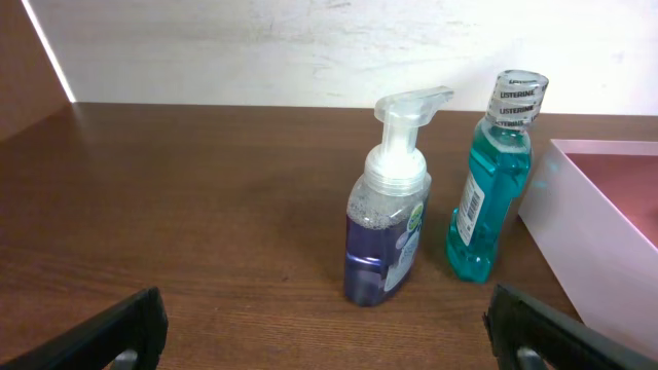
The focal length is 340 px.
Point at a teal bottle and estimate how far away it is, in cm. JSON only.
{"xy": [501, 148], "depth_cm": 23.2}
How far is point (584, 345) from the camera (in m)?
0.06
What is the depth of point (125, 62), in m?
0.61
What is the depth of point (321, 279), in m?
0.30
